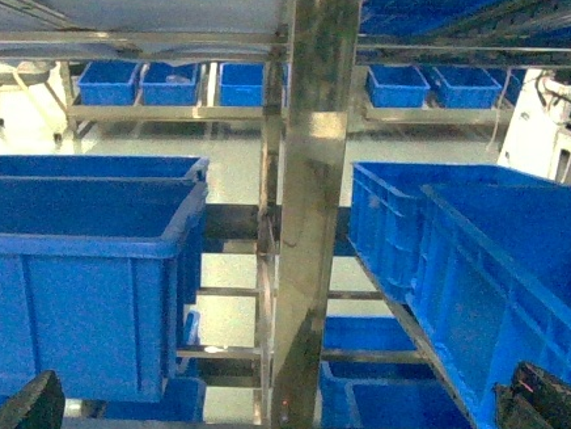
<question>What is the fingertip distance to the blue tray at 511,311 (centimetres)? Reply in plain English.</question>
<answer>The blue tray at 511,311 is 40.6cm away.</answer>
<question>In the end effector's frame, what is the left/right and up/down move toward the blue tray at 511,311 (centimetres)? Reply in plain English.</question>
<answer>Shift 21.9cm to the right and 18.5cm down.</answer>
